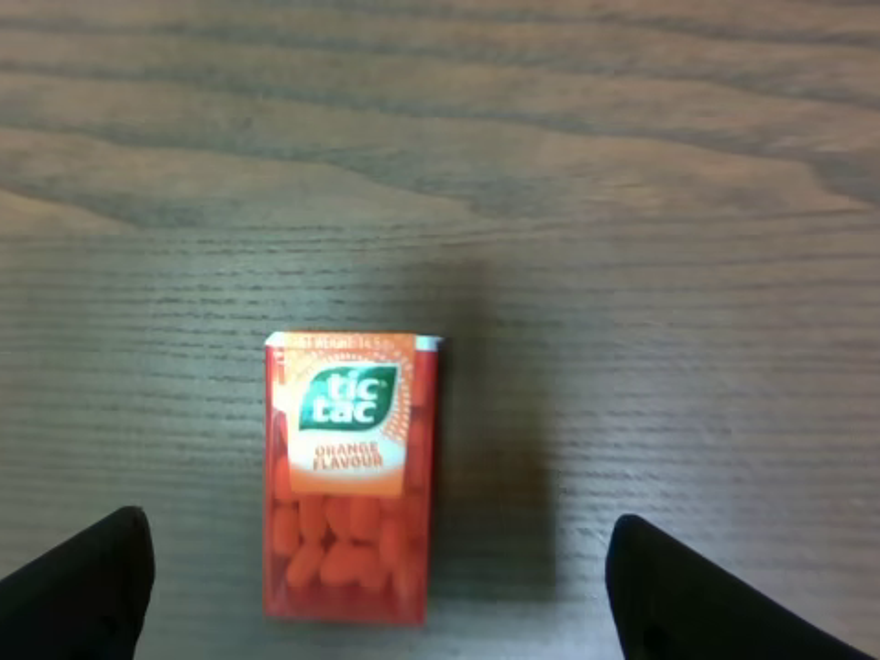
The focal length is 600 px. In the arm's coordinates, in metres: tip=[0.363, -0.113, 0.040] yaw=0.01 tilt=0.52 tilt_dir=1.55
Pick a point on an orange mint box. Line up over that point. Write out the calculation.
Orange mint box: at (349, 378)
Spot straight below the gripper: (374, 505)
Error right in the image ≈ -0.006 m
Error up in the image ≈ 0.027 m
Image right, in the arm's axes = (cos(yaw), sin(yaw)) = (cos(0.01), sin(0.01)) = (1.000, 0.010)
Image up, in the arm's axes = (-sin(yaw), cos(yaw)) = (-0.010, 1.000)
Move = error right × image right + error up × image up = -0.006 × (1.000, 0.010) + 0.027 × (-0.010, 1.000) = (-0.006, 0.027) m
Target = tip + move = (0.363, -0.113) + (-0.006, 0.027) = (0.357, -0.086) m
Distance to move = √((-0.006)² + 0.027²) = 0.028 m
Lined up before moving (within 0.02 m)? 0.028 ≥ 0.02, so no
